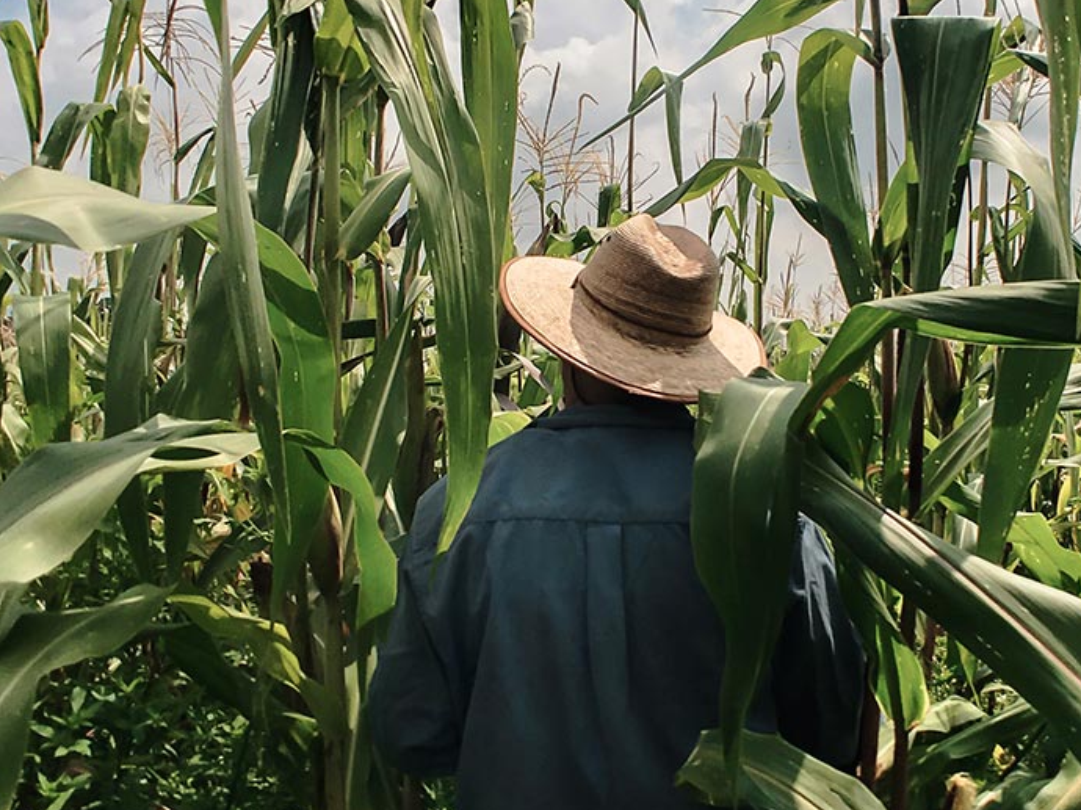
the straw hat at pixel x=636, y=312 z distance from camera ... 5.8 feet
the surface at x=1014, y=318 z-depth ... 3.6 feet
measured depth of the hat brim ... 5.8 feet
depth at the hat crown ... 5.7 feet
